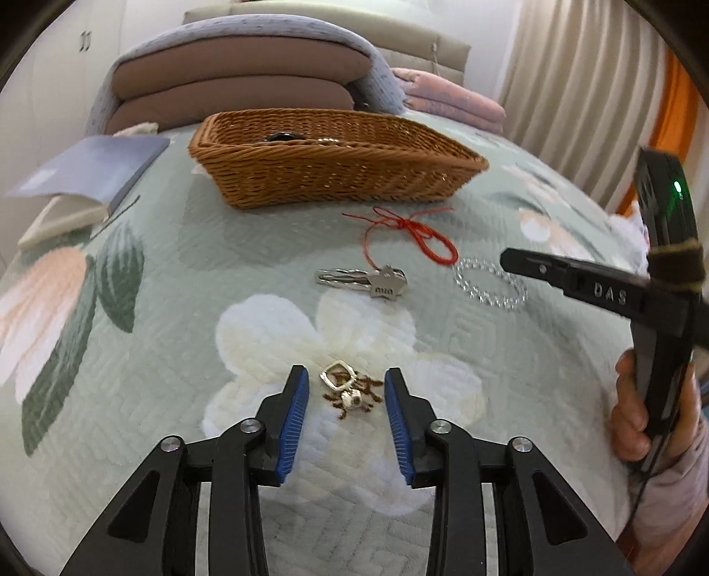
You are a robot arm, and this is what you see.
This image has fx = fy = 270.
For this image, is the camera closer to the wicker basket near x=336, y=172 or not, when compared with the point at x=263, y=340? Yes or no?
no

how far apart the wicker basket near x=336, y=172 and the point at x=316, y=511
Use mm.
around 220 millimeters

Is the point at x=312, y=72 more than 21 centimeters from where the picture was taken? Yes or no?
yes

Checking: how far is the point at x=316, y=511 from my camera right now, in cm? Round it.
around 9 centimeters

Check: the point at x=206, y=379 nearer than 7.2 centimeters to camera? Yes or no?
no

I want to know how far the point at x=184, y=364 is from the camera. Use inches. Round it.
around 5 inches

